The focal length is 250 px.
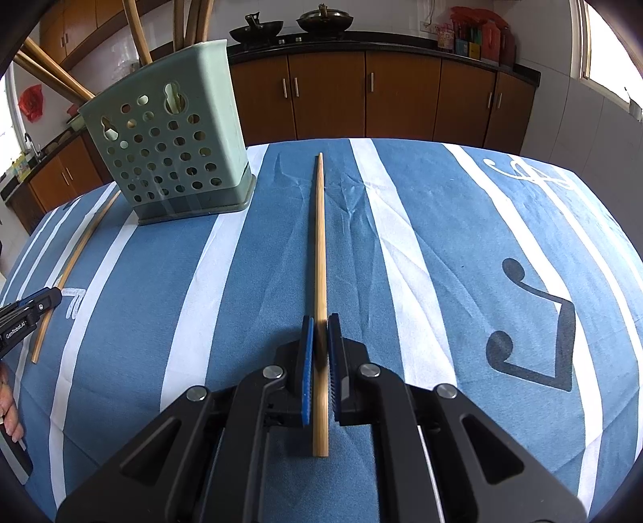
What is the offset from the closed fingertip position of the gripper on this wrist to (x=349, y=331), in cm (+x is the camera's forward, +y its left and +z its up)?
(0.0, -1.4, -0.1)

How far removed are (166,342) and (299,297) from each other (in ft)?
0.298

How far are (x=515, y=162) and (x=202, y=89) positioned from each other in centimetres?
40.5

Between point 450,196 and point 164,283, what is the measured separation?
0.837 ft

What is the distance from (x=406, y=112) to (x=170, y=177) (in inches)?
53.13

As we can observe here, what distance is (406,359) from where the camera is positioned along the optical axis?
0.382 feet

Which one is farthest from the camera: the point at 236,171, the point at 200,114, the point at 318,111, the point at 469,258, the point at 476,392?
the point at 318,111

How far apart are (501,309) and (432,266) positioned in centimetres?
5.7

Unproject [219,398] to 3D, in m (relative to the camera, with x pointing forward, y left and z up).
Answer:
(0.069, 0.034, -0.046)

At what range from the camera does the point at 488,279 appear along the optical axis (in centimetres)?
14.4

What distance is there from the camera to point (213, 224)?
19.6 cm

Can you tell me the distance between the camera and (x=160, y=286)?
156mm

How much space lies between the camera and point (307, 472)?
8.2 centimetres

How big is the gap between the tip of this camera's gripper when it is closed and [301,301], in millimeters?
23

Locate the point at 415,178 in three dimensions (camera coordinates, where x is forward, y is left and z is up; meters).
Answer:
(0.227, -0.094, 0.084)

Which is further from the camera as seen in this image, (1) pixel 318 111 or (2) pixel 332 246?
(1) pixel 318 111

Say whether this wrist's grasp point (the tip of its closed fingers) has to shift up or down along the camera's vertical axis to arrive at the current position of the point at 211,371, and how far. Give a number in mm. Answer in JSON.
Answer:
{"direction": "down", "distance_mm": 23}

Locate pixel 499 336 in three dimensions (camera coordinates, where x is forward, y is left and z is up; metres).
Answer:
(0.116, -0.107, -0.045)

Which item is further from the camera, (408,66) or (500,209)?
(408,66)

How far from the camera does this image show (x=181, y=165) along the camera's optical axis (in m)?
0.166

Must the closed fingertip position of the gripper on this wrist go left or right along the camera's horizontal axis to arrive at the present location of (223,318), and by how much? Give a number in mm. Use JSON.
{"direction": "left", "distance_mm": 59}

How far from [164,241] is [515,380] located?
27.9 centimetres

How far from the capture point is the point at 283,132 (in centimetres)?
122.7

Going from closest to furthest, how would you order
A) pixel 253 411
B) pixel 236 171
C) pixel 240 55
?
pixel 253 411
pixel 236 171
pixel 240 55

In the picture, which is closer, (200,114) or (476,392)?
(476,392)

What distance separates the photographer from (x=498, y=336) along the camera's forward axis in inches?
4.57

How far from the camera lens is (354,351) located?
0.095 m
